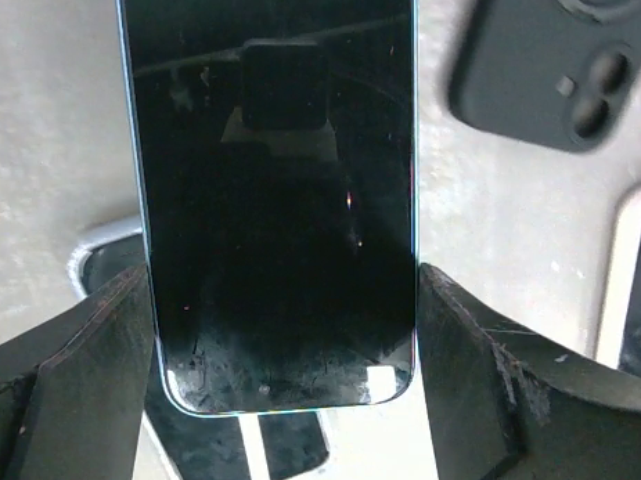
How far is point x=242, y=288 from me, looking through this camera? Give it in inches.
approximately 5.5in
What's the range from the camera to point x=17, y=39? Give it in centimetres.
approximately 16.1cm
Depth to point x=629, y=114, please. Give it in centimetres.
approximately 23.7cm
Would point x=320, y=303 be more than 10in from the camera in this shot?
no
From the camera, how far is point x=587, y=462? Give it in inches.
approximately 2.6in
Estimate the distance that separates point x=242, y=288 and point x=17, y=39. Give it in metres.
approximately 0.110m
